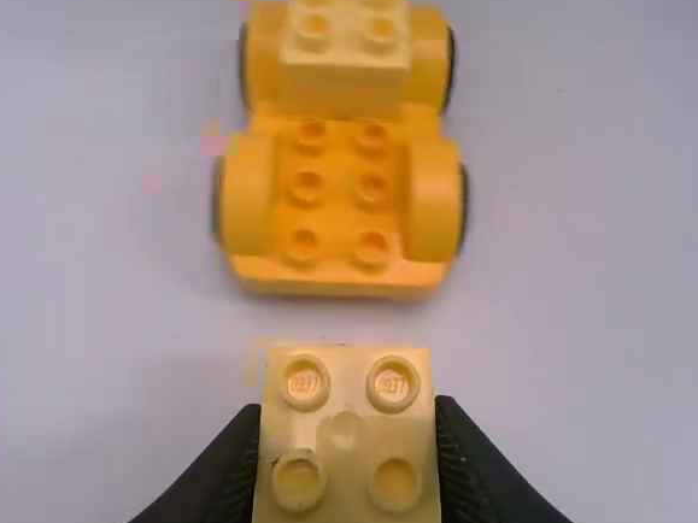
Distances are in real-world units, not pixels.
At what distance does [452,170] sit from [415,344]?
4.6cm

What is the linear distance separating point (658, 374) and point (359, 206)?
9.0 centimetres

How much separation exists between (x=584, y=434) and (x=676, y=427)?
0.02 meters

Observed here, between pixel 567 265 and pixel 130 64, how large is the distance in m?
0.16

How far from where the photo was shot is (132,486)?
108 mm

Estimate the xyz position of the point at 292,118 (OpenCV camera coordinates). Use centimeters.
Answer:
(-1.5, -3.8, 12.5)

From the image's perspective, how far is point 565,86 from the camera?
0.532ft

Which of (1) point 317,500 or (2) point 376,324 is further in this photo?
(2) point 376,324

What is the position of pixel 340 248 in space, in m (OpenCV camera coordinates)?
(-0.002, -0.003, 0.111)

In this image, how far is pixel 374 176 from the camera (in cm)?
11.7

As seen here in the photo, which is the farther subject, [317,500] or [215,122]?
[215,122]

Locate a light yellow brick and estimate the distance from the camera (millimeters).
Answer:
(346, 415), 87 millimeters

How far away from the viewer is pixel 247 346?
12.2 cm

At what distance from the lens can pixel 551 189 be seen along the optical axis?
14.5 centimetres

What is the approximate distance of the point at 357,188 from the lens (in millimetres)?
114

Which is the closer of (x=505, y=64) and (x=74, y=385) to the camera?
(x=74, y=385)

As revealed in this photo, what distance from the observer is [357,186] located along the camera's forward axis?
0.11 meters

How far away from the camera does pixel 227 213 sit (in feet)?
0.35

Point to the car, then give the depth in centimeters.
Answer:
[341, 193], 11.7 centimeters
